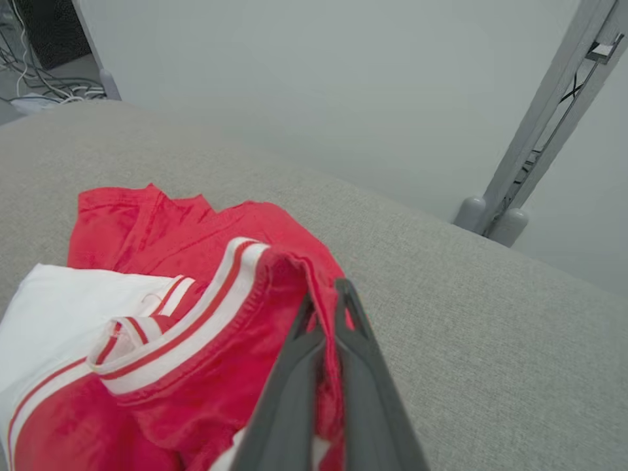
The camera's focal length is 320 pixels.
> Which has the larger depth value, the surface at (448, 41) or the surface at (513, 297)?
surface at (448, 41)
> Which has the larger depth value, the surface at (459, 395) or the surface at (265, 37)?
surface at (265, 37)
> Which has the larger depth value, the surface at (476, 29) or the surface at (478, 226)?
surface at (478, 226)
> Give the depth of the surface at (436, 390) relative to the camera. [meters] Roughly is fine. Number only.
0.20
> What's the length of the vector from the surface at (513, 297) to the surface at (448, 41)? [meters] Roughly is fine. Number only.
0.33
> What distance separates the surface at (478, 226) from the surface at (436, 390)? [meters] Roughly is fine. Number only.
0.43
